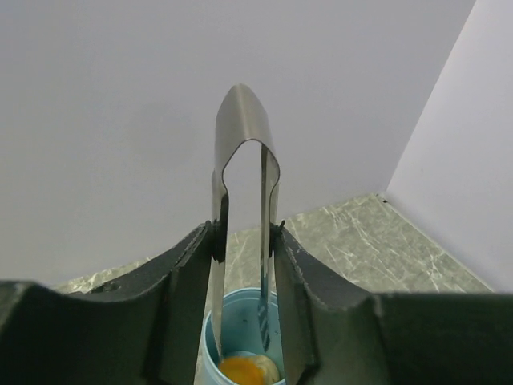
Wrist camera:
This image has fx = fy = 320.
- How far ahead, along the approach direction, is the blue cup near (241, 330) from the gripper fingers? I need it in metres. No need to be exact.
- 0.03 metres
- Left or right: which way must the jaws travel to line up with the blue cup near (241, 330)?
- left
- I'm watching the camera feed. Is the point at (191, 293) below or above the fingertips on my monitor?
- below
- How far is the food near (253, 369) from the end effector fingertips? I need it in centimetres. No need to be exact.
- 27 centimetres
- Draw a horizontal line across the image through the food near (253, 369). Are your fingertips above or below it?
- above
